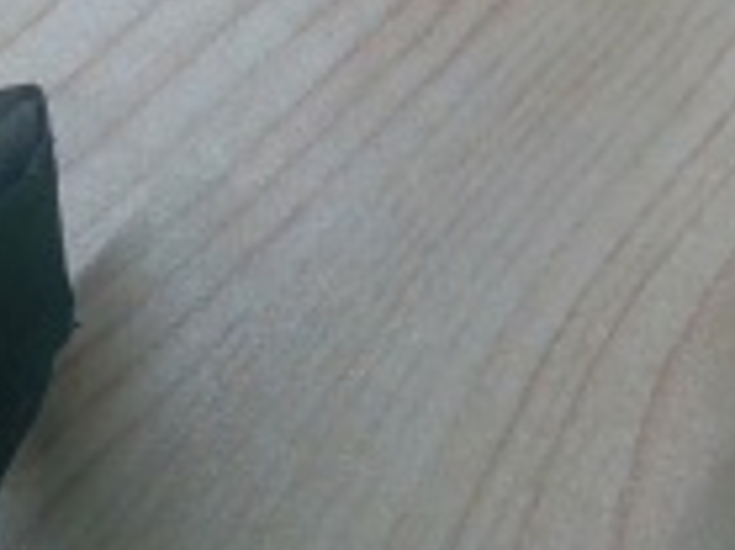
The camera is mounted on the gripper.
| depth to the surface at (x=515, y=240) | 10.5 cm |
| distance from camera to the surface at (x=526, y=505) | 9.7 cm |
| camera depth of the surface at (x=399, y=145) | 10.9 cm |
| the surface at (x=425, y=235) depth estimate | 10.5 cm |
